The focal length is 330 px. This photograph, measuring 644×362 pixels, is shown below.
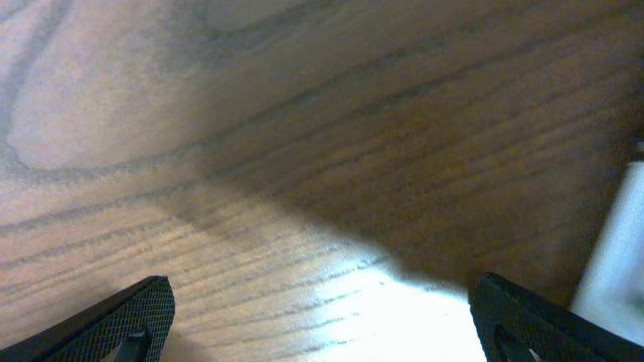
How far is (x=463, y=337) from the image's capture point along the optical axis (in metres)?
0.100

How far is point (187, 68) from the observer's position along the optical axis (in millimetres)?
111

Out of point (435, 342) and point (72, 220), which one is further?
point (72, 220)

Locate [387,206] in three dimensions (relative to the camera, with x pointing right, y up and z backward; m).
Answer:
(0.021, -0.008, -0.100)

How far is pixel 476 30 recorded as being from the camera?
8.7 centimetres

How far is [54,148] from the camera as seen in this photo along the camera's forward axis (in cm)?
13.4

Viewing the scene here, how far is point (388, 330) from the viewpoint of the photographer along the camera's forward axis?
0.106 metres

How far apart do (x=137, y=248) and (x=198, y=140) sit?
0.176 ft

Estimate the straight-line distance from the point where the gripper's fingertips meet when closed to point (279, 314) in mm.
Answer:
29

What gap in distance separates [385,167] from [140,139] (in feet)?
0.297

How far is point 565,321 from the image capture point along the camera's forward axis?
0.066 m

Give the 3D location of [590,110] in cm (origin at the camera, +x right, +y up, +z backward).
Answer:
(6.9, 1.8, -8.3)

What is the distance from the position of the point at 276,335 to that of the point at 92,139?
104mm

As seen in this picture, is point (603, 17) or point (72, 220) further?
point (72, 220)

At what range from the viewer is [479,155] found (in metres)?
0.091

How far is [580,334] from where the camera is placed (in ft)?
0.202

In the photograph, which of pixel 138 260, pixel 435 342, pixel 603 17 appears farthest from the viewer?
pixel 138 260

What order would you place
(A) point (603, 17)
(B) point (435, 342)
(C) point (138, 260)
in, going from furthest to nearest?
(C) point (138, 260), (B) point (435, 342), (A) point (603, 17)

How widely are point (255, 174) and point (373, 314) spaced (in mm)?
61

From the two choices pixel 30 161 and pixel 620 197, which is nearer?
pixel 620 197

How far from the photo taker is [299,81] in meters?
0.102

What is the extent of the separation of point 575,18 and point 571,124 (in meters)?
0.026

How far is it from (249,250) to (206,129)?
0.148ft

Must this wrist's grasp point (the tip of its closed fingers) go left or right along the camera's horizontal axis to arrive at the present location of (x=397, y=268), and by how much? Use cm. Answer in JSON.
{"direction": "right", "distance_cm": 2.5}

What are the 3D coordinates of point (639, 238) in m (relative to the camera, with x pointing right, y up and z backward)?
(0.083, -0.015, -0.084)

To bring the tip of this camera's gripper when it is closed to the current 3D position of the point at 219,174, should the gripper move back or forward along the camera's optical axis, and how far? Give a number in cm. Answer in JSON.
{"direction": "forward", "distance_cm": 1.9}

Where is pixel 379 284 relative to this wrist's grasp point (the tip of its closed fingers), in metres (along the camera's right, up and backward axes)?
(0.020, 0.001, -0.010)
